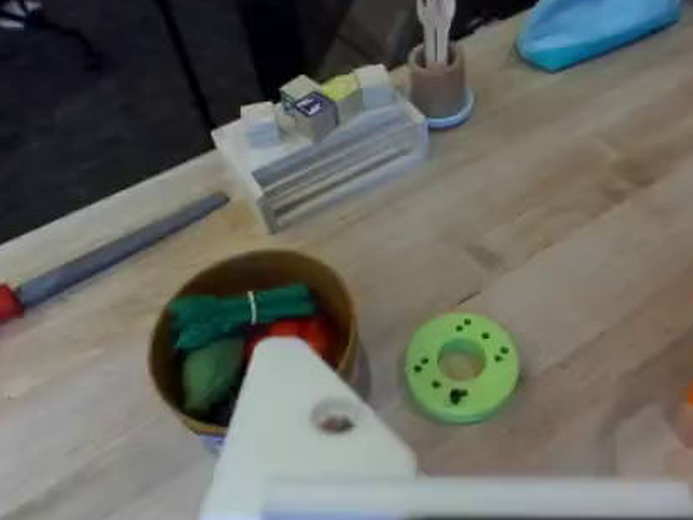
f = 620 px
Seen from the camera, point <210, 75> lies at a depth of 230 cm.
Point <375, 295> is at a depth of 54 cm.
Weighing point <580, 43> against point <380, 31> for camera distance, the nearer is point <580, 43>.
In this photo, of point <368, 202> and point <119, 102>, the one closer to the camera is point <368, 202>.
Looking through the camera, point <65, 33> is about 243 cm away.
